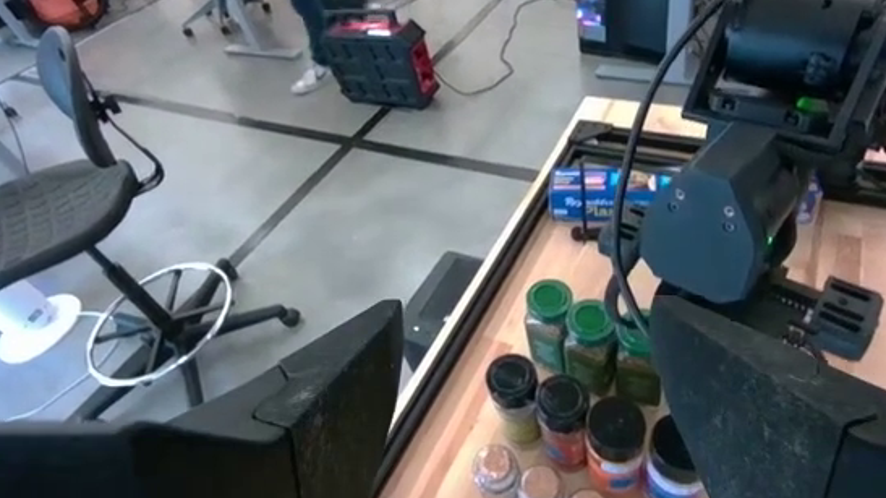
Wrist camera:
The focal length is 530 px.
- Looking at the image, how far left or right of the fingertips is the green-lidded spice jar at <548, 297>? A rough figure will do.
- Right 6 cm.
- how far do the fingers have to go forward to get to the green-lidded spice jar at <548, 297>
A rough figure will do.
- 35 cm.
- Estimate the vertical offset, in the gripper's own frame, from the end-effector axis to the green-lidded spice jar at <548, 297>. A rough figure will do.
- Down 18 cm.
